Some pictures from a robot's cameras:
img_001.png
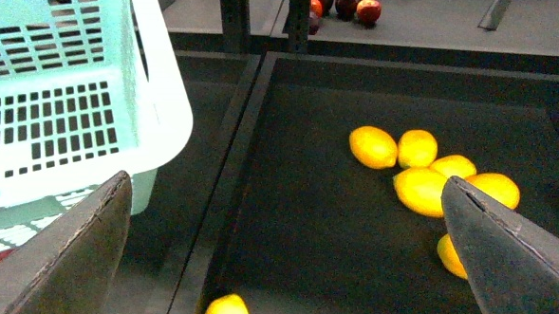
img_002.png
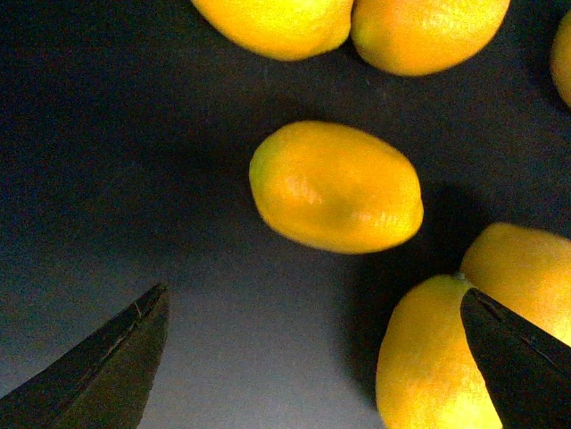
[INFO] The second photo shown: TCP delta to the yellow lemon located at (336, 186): 0 inches right, 0 inches up, 2 inches forward.
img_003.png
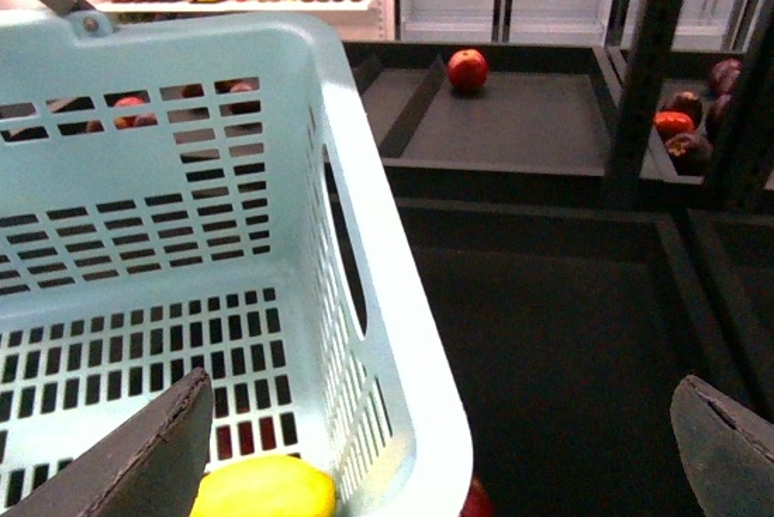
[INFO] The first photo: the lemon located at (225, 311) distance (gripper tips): 15 inches.
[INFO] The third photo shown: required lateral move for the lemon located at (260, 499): Left.
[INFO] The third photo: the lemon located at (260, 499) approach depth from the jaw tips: 4 inches.
